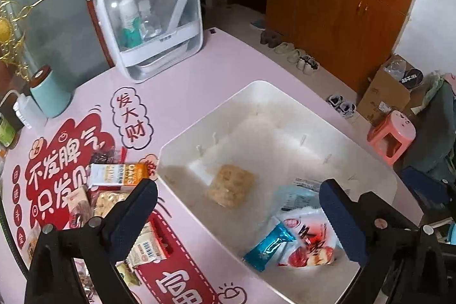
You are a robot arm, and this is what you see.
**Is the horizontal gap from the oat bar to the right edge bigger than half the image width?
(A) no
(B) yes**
B

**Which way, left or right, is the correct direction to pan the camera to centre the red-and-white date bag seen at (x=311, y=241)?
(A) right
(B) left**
A

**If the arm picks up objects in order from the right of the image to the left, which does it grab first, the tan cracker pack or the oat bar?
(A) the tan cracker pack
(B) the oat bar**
A

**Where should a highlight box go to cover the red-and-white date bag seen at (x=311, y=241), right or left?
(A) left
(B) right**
B

